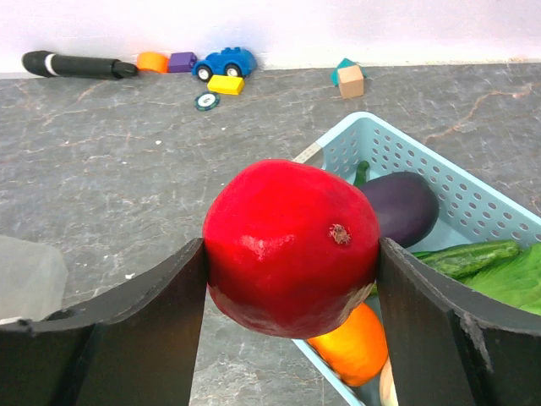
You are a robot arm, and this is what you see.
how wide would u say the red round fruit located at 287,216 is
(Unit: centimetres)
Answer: The red round fruit located at 287,216: about 6.3 centimetres.
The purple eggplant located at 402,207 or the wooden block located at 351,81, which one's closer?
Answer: The purple eggplant is in front.
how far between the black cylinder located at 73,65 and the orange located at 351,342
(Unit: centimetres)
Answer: Looks like 64.4 centimetres.
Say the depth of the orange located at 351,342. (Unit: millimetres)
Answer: Approximately 278 millimetres.
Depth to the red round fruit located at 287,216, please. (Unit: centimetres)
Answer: Somewhere near 12.1 centimetres.
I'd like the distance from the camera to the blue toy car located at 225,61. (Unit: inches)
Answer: 22.0 inches, roughly.
